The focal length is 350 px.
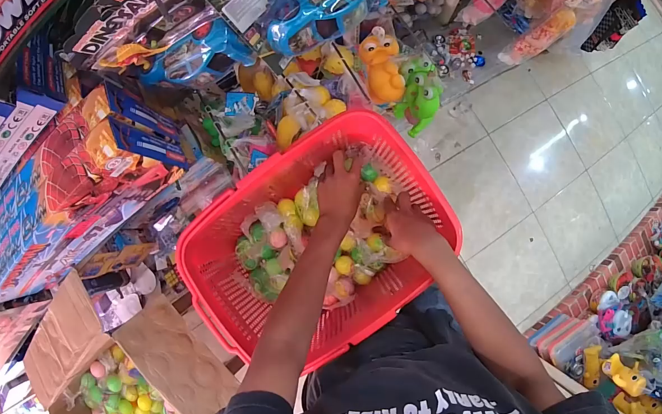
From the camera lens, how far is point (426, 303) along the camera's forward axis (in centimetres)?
60.2

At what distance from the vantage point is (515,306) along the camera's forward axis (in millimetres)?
1377

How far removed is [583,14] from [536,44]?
0.208 m

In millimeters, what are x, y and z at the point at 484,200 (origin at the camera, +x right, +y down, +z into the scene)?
(634, -36, 1342)

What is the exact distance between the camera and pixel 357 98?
750 mm

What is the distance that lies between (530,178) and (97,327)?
1596mm

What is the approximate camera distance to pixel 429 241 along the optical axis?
1.544 feet

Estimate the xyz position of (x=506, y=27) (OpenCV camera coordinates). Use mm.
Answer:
(781, -868, 1307)

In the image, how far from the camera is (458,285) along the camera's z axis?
0.420 meters

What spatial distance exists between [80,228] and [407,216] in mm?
506

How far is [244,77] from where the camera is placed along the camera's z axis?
706 millimetres

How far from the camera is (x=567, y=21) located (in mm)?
766

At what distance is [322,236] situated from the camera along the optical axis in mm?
531

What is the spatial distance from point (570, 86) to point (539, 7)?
0.700 meters

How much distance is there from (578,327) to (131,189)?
1.486m

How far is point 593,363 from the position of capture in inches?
36.20

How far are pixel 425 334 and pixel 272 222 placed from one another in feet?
1.127

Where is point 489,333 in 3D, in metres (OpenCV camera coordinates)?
(0.192, 0.154, 0.371)
